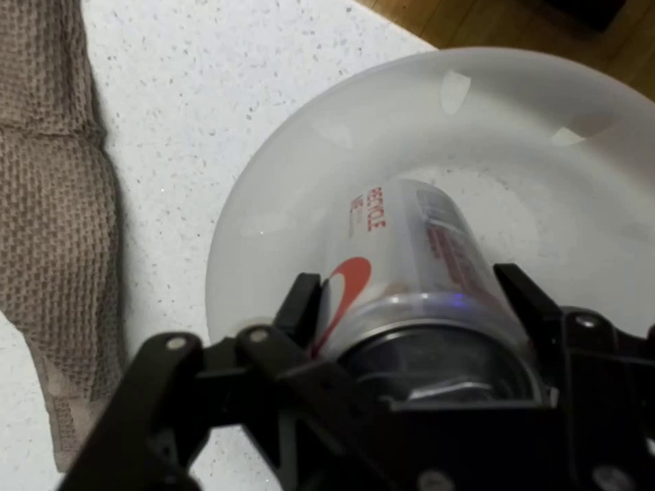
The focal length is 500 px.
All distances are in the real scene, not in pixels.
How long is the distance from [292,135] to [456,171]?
0.093 m

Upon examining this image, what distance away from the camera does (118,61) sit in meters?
0.277

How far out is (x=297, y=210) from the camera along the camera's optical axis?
0.220 meters

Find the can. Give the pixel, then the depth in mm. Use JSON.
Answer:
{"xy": [396, 252], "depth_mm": 139}

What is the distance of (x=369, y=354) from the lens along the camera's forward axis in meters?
0.117

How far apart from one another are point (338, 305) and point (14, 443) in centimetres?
35.8

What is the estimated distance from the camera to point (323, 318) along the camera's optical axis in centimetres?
13.4

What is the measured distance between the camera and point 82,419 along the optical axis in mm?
304

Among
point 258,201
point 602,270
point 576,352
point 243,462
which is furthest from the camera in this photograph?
point 243,462

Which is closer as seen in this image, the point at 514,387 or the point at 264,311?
the point at 514,387

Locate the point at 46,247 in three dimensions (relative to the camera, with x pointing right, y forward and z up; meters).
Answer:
(-0.150, 0.262, -0.001)

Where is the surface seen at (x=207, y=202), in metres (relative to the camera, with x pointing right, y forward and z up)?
(-0.070, 0.290, 0.025)

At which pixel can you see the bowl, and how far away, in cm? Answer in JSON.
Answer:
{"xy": [621, 252], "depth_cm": 24.2}

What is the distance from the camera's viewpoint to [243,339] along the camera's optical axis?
0.391 ft

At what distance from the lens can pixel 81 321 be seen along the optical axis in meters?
0.272

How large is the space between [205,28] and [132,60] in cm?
4.6

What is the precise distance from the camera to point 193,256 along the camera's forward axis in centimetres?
30.0

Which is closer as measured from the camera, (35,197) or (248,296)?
(248,296)

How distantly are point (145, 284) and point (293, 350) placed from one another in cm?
22.4
